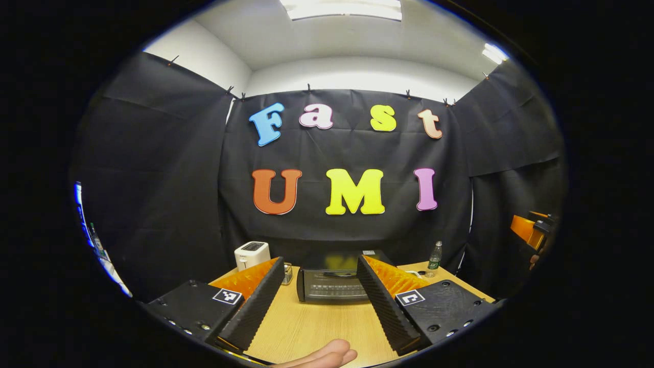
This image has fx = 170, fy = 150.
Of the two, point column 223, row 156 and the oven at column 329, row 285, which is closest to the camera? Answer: The oven at column 329, row 285
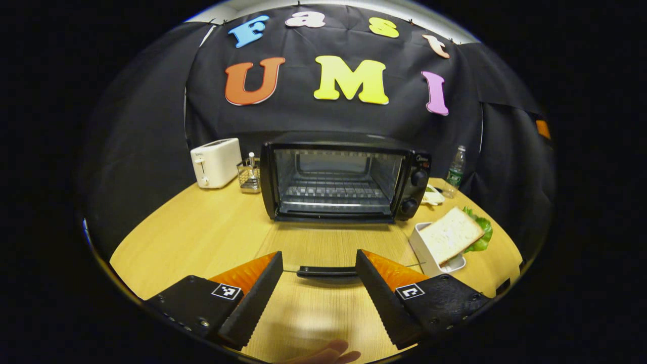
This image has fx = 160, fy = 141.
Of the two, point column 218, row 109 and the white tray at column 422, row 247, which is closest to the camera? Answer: The white tray at column 422, row 247
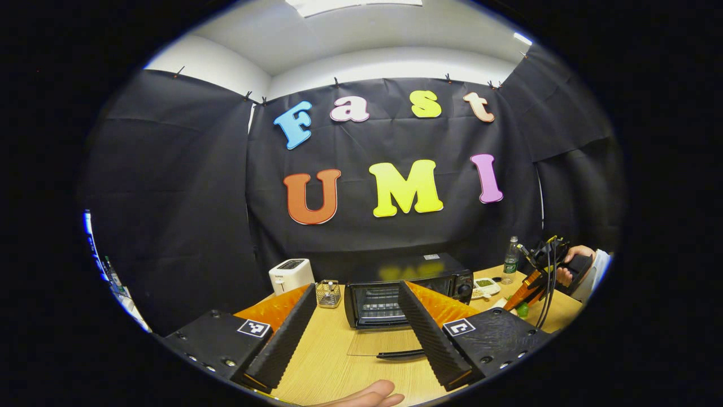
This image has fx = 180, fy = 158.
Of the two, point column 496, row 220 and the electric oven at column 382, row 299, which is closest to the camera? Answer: The electric oven at column 382, row 299
